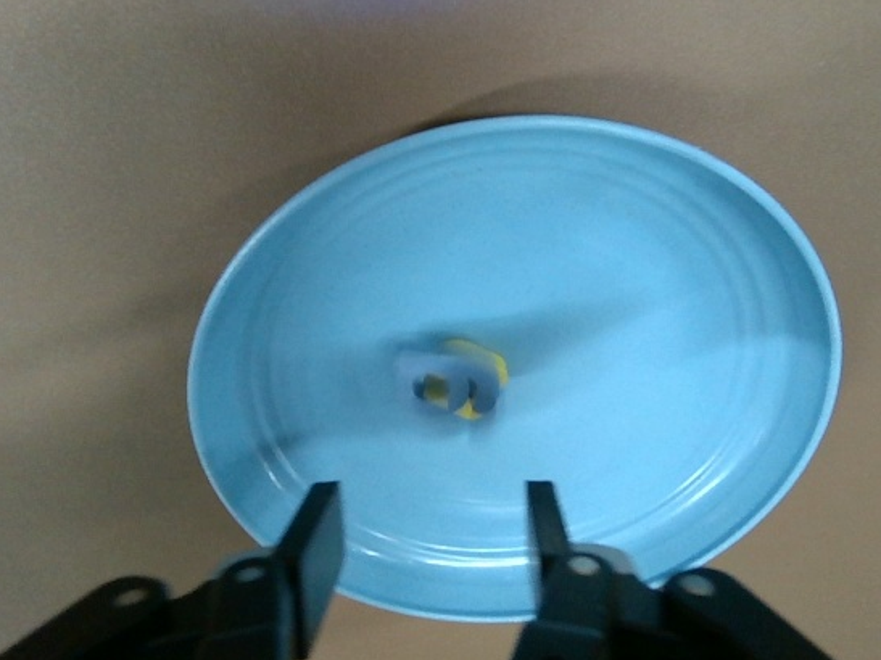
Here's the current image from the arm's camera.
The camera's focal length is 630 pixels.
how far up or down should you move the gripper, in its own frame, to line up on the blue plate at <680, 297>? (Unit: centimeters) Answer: 5.1 cm up
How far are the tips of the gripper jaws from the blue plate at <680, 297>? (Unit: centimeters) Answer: 9.8 cm
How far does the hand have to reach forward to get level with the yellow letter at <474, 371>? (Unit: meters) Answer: 0.037 m
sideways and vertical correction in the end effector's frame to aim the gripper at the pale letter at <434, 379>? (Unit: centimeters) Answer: 0.2 cm left; 2.4 cm up
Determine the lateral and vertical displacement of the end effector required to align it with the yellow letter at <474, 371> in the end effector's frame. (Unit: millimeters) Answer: 11 mm right; 28 mm up
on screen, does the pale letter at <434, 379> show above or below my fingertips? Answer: above
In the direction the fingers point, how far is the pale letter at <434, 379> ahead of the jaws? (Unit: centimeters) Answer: 4.0 cm
